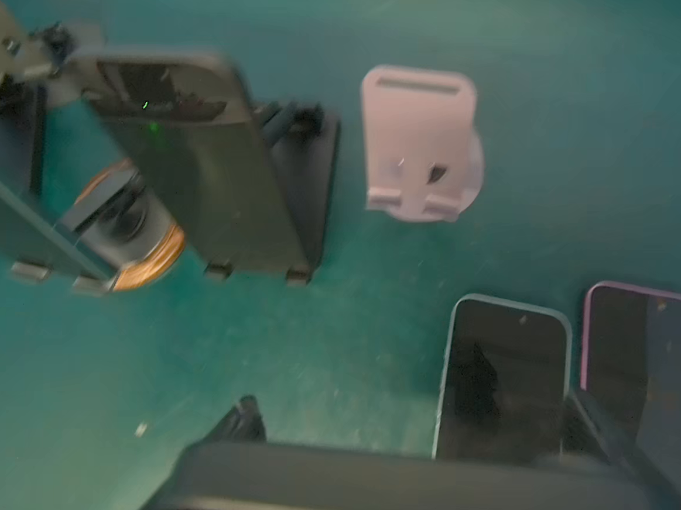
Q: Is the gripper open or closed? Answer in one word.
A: Open
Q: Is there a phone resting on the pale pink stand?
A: No, it's empty.
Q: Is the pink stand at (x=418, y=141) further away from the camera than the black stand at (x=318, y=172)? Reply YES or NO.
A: NO
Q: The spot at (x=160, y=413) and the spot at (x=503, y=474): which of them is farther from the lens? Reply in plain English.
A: Of the two, the spot at (x=160, y=413) and the spot at (x=503, y=474), the farther is the spot at (x=160, y=413).
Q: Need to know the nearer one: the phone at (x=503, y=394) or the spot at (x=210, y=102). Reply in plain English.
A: Of the phone at (x=503, y=394) and the spot at (x=210, y=102), the one in front from the camera's view is the spot at (x=210, y=102).
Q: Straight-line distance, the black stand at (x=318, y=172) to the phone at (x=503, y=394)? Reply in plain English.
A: The 3D distance between the black stand at (x=318, y=172) and the phone at (x=503, y=394) comes to 7.2 inches.
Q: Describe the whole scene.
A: Several phones and phone stands are set out on a teal-green surface. An empty pale pink stand is near the top, with dark stands to its left holding phones, while two phones with dark screens lie flat at the lower right. Part of a dark gripper shows along the bottom edge.
